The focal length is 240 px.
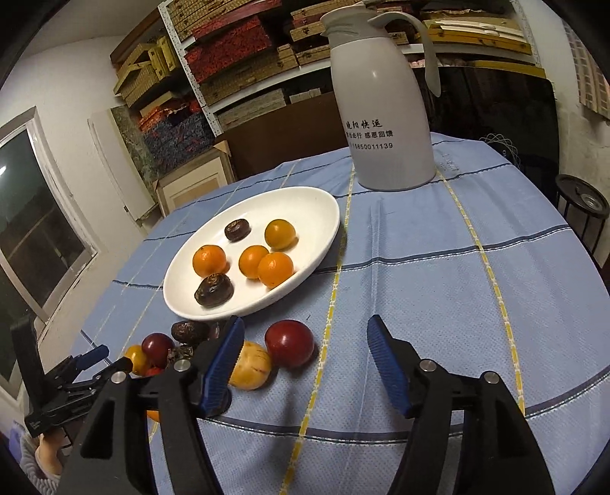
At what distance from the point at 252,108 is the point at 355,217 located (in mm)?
1079

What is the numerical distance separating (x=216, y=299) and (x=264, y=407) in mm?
130

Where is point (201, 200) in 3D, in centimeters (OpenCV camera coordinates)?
(-31.8, -17.9, 64.3)

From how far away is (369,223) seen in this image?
28.7 cm

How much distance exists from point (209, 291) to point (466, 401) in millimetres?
246

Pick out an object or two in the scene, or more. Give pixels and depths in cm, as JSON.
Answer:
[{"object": "white plate", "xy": [324, 213], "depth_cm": 30.0}, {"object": "pale yellow fruit", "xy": [250, 365], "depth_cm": 15.8}, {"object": "white jug", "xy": [385, 114], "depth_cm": 25.5}]

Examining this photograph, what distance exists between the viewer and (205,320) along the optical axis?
201mm

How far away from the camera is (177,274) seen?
0.303 m

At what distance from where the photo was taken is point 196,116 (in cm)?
109.7

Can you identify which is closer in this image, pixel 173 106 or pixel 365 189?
pixel 365 189

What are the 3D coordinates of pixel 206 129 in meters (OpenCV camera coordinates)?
(-0.593, -0.772, 1.144)

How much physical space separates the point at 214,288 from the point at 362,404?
0.618 feet

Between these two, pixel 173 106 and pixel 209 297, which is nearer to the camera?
pixel 209 297

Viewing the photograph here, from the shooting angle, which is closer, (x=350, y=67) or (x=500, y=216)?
(x=500, y=216)

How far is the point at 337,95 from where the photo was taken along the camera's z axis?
28.5cm

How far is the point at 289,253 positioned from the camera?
0.930 feet

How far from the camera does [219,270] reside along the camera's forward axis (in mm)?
285

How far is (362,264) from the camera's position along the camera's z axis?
0.781 feet
